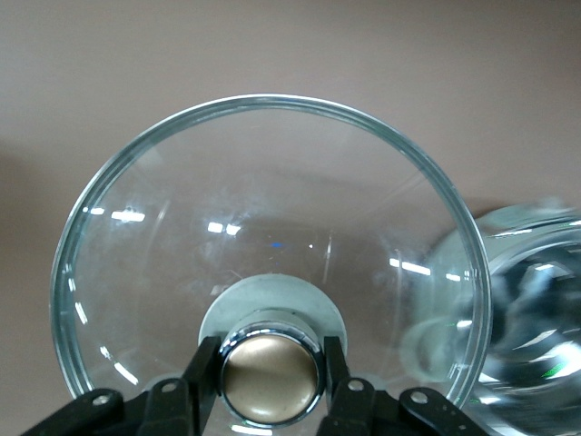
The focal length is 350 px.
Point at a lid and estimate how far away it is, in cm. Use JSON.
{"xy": [356, 204], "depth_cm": 39.1}
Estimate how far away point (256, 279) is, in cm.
16.2
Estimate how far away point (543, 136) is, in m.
0.421
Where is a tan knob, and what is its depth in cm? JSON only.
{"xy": [269, 381], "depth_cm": 13.6}
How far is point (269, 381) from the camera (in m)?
0.136
